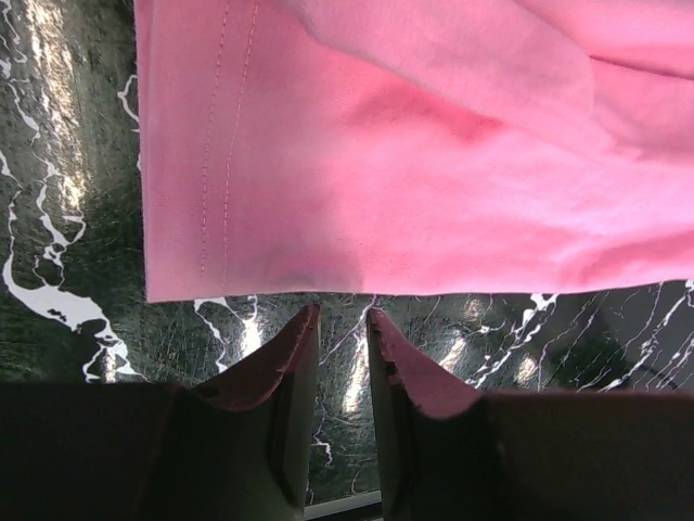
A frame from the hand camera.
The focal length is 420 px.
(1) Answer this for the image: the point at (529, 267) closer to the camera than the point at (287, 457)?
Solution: No
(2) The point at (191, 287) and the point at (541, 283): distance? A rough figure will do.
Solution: 15 cm
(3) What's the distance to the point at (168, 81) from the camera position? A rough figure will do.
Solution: 11 cm
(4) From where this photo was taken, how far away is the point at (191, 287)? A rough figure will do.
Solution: 14 cm
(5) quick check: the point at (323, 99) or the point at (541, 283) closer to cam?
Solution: The point at (323, 99)
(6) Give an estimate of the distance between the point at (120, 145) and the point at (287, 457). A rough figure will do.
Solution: 10 cm
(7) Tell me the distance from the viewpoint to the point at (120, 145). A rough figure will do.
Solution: 12 cm
